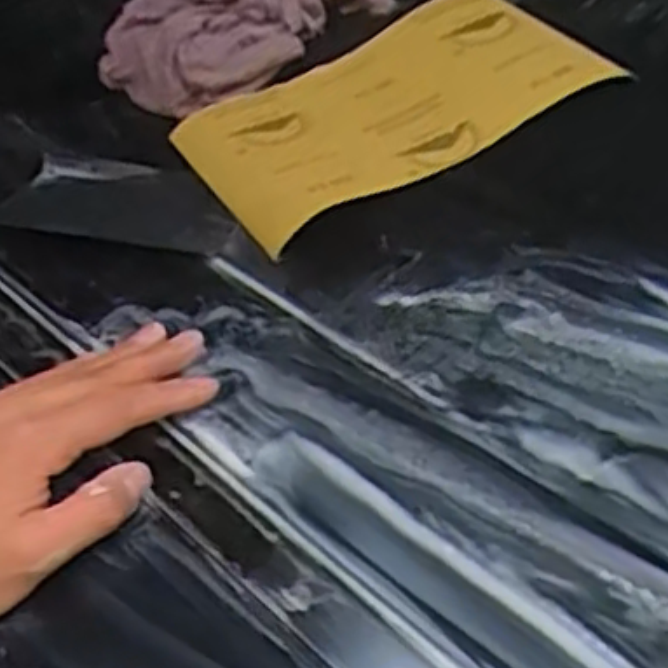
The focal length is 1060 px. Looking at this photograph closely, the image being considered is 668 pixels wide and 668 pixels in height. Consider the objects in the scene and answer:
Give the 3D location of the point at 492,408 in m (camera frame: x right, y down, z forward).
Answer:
(0.066, 0.031, 0.437)

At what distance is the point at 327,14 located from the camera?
684 mm

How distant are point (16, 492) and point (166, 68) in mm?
319

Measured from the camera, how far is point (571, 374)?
44.1cm

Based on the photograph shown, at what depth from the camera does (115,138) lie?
0.668 metres

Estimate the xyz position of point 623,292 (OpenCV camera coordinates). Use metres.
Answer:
(0.125, -0.018, 0.460)

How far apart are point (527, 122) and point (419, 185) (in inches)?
2.67

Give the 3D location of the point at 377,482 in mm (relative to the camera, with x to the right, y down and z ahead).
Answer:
(17, 58, 413)

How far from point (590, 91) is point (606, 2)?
10.9 cm

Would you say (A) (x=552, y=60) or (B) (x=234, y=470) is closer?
(B) (x=234, y=470)

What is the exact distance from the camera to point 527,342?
0.456m

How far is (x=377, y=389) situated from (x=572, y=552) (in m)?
0.116

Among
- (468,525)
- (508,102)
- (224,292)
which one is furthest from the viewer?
(508,102)

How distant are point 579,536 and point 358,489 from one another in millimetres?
87

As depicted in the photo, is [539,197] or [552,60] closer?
[539,197]

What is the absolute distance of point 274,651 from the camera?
14.78 inches

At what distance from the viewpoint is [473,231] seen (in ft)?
1.707

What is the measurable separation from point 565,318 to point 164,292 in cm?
19.6

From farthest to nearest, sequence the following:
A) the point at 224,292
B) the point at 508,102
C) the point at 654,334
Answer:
the point at 508,102 → the point at 224,292 → the point at 654,334

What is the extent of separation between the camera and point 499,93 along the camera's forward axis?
0.576m

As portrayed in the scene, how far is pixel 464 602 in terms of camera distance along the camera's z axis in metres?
0.377

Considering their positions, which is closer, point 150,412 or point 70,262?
point 150,412

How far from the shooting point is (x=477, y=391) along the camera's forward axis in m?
0.445
